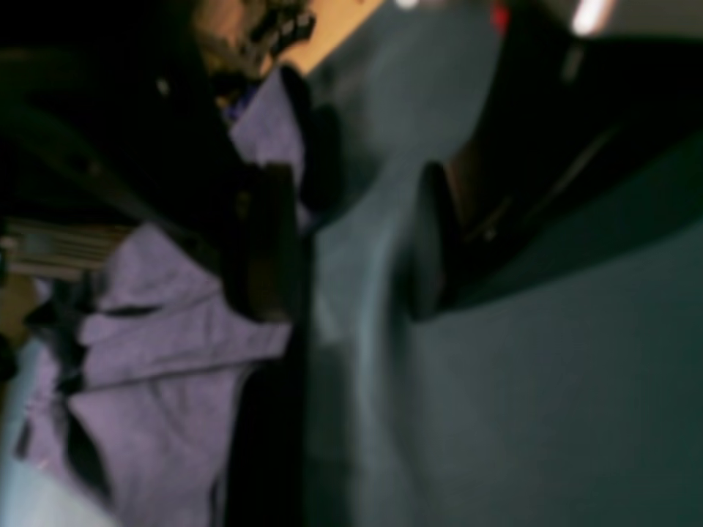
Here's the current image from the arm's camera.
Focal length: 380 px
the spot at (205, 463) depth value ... 17.5 centimetres
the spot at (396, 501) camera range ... 10.2 centimetres
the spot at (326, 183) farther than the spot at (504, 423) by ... 7.7 centimetres
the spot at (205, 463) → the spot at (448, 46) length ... 19.6 centimetres
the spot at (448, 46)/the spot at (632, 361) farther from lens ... the spot at (448, 46)
